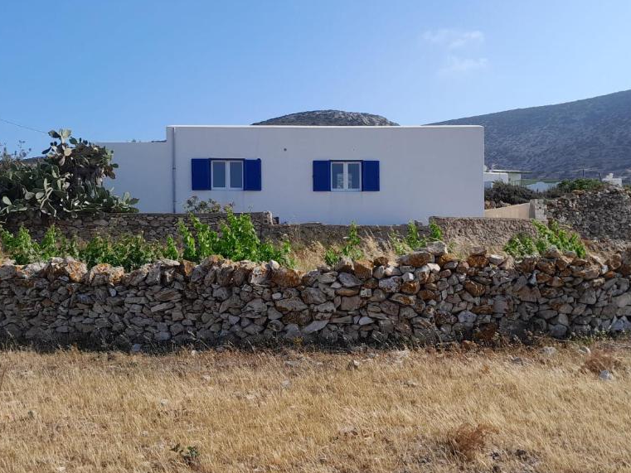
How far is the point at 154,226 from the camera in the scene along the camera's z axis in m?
14.9

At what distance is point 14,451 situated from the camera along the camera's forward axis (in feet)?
12.4

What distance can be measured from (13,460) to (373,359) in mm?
3412

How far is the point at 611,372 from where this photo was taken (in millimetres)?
5169

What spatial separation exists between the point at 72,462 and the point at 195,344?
123 inches

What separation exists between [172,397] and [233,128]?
1310cm

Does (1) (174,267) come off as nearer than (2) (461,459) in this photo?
No

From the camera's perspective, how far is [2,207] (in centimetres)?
1413

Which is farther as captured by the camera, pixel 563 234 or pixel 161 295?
pixel 563 234

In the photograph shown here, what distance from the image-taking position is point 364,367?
18.5 feet

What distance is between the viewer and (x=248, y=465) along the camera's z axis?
3.55 metres

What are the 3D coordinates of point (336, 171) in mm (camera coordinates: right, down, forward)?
(652, -2046, 17479)

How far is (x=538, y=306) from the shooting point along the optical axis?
6668 millimetres

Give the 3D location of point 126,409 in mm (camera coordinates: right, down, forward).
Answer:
(-1516, 1391, 4598)

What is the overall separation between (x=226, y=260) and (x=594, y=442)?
4.57 m

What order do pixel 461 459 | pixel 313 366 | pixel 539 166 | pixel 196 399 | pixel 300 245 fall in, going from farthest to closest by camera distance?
pixel 539 166
pixel 300 245
pixel 313 366
pixel 196 399
pixel 461 459

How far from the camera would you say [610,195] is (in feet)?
67.9

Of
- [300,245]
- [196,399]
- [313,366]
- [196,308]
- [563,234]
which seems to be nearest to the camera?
[196,399]

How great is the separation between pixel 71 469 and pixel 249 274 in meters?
3.39

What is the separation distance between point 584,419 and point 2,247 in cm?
1130

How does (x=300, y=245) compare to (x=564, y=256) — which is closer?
(x=564, y=256)

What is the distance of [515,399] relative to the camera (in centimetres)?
450

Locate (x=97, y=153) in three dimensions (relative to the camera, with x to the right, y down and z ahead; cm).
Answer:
(-579, -221, 1509)
